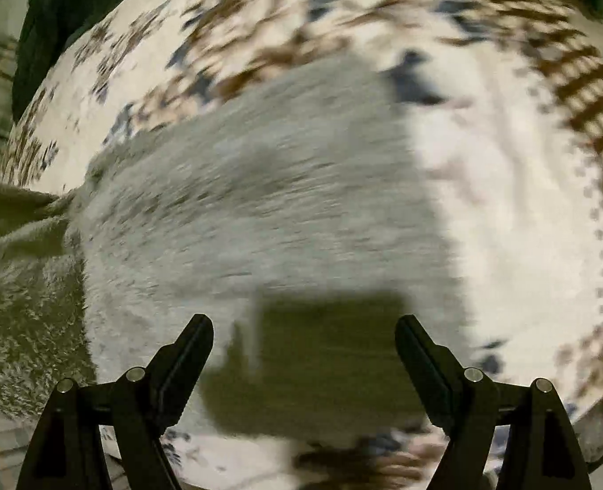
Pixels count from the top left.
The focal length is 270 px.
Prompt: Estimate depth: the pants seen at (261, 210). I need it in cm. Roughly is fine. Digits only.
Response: 21

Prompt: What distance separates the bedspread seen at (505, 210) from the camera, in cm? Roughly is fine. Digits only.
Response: 16

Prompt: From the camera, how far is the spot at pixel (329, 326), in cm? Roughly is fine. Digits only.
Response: 20

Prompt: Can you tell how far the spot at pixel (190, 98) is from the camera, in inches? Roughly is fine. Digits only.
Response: 10

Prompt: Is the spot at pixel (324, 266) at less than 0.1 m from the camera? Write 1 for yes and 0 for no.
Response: 0

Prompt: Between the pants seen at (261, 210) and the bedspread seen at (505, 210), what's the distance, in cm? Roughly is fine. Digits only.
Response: 19

